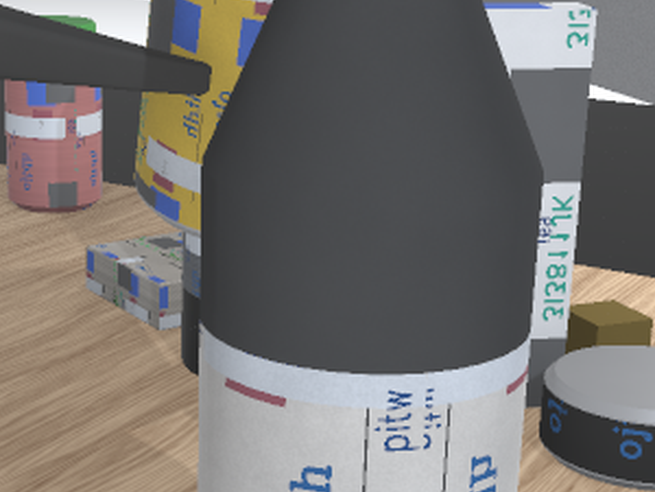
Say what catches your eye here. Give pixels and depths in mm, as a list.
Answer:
- jar [53, 143]: 977 mm
- can [647, 418]: 605 mm

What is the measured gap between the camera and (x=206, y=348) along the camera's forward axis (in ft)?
1.10

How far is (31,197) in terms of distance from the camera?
38.94 inches

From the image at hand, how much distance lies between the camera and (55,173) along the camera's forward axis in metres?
0.98

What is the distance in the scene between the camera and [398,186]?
11.90 inches
